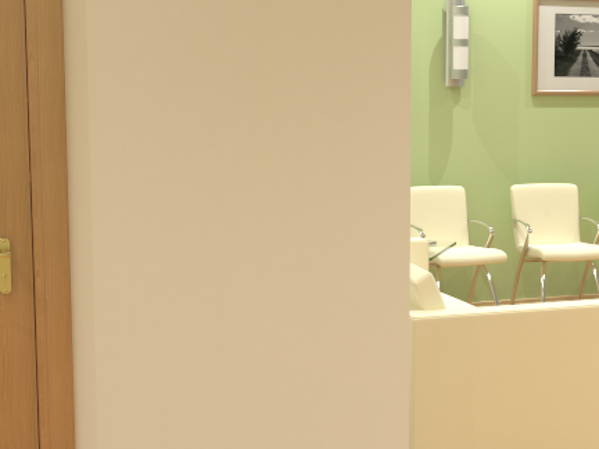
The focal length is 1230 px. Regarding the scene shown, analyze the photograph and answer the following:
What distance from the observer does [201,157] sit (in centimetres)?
365

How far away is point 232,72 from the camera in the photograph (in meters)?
3.64

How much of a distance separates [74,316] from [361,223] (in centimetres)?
89

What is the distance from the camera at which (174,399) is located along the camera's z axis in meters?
3.70

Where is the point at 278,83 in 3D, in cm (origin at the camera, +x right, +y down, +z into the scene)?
(-6, -42, 368)

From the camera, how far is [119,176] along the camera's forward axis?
3.59 m

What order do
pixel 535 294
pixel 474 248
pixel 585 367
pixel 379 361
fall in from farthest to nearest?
pixel 535 294 → pixel 474 248 → pixel 585 367 → pixel 379 361

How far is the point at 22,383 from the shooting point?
3.58 metres

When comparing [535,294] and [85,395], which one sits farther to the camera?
[535,294]

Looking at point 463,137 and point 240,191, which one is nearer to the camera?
point 240,191

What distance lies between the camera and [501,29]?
8.31 meters

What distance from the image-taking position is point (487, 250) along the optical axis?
25.5 ft

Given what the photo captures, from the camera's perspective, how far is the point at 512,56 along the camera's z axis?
329 inches

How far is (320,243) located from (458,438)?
3.68 feet

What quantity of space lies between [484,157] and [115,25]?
516cm

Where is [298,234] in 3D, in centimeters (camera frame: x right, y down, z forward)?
(0, 3, 376)

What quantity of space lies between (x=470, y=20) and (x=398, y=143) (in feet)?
15.2

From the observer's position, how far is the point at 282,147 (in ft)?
12.2

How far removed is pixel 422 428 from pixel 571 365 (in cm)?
64

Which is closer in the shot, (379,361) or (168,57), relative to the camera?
(168,57)

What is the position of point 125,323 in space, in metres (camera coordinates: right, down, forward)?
(-0.50, 0.29, 3.64)

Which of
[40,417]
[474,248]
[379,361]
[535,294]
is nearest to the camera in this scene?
[40,417]

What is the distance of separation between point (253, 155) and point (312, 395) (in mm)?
768
